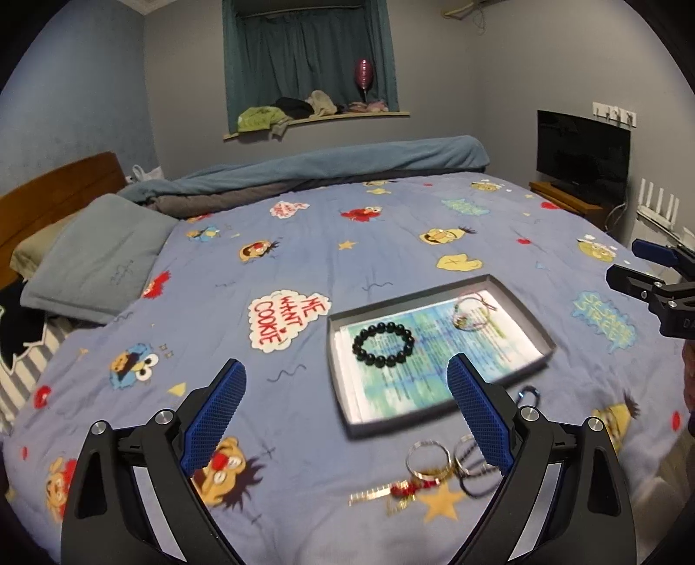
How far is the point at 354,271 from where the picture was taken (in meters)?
0.558

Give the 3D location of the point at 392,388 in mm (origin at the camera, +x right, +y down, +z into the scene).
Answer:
(57, 130, 324)

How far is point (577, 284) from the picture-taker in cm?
40.8

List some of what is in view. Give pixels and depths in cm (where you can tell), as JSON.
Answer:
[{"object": "thin pink cord bracelet", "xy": [471, 311]}, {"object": "rolled blue duvet", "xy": [347, 161], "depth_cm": 112.4}, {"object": "black bead bracelet", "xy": [383, 344]}, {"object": "shallow grey tray", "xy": [527, 317], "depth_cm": 34.1}, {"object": "blue cartoon-print sheet", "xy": [304, 261], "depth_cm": 61.6}]

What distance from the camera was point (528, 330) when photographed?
338 millimetres

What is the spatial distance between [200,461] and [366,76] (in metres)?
2.970

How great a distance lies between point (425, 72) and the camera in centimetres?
177.3

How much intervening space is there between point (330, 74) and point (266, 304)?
2.794m

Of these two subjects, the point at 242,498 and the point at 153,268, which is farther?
the point at 153,268

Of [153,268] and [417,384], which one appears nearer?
[417,384]

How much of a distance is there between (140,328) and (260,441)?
387 mm

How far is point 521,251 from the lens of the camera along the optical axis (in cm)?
53.5

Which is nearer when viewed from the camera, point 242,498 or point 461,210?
point 242,498

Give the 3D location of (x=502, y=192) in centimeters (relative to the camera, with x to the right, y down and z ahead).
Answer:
(61.5, -37.5, 88.4)

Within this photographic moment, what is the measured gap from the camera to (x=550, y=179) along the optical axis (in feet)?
4.338

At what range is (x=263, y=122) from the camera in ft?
5.852

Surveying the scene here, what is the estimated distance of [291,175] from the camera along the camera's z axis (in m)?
1.079

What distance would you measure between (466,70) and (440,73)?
0.319m
